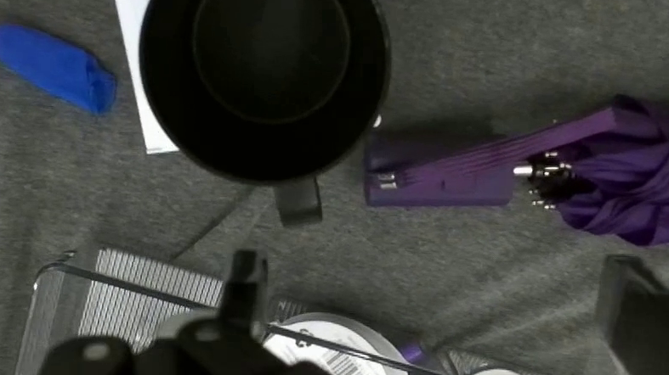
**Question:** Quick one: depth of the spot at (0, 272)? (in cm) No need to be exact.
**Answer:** 35 cm

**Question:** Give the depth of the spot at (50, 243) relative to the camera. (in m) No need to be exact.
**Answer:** 0.35 m

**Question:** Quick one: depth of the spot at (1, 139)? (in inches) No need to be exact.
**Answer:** 13 in

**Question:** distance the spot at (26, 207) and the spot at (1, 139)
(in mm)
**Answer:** 39 mm

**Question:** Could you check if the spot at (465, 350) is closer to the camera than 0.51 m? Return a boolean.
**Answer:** True

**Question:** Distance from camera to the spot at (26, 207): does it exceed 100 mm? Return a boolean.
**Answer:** True

